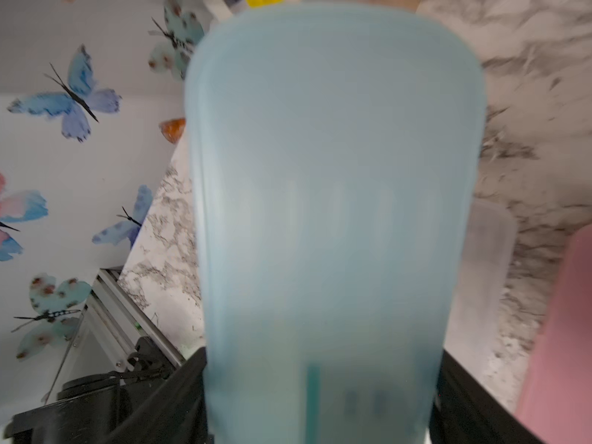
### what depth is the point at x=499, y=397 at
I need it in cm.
19.8 cm

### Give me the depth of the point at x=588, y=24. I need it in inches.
8.7 in

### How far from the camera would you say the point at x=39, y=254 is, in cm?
46.1 cm

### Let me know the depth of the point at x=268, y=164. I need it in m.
0.061 m

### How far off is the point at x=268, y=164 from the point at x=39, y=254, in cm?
59.7 cm

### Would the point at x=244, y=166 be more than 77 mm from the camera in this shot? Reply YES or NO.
NO

